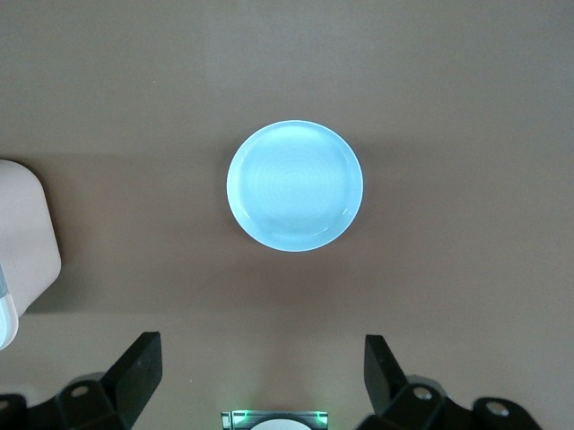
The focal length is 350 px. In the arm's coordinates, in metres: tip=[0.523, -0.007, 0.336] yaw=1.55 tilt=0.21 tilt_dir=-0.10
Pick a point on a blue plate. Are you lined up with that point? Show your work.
Blue plate: pixel (295, 186)
Going straight down, the gripper lands at: (282, 182)
Offset right in the picture: about 0.017 m
Offset up in the picture: about -0.006 m
Picture right, in the arm's axes = (cos(yaw), sin(yaw)) = (cos(1.55), sin(1.55)) = (0.021, 1.000)
Picture up, in the arm's axes = (-sin(yaw), cos(yaw)) = (-1.000, 0.021)
Move = offset right * picture right + offset up * picture up = 0.017 * (0.021, 1.000) + (-0.006) * (-1.000, 0.021) = (0.006, 0.017) m
Target = tip + move = (0.523, -0.007) + (0.006, 0.017) = (0.529, 0.010) m
Length of the move = sqrt(0.006^2 + 0.017^2) = 0.018 m
Lined up (within 0.02 m)? 0.018 < 0.02, so yes
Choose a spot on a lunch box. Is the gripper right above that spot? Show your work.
Lunch box: pixel (22, 242)
Going straight down, the gripper lands at: (282, 182)
Offset right in the picture: about -0.321 m
Offset up in the picture: about -0.054 m
Picture right, in the arm's axes = (cos(yaw), sin(yaw)) = (cos(1.55), sin(1.55)) = (0.021, 1.000)
Picture up, in the arm's axes = (-sin(yaw), cos(yaw)) = (-1.000, 0.021)
Move = offset right * picture right + offset up * picture up = -0.321 * (0.021, 1.000) + (-0.054) * (-1.000, 0.021) = (0.047, -0.322) m
Target = tip + move = (0.523, -0.007) + (0.047, -0.322) = (0.570, -0.329) m
Length of the move = sqrt(0.047^2 + (-0.322)^2) = 0.325 m
Lined up (within 0.02 m)? 0.325 >= 0.02, so no
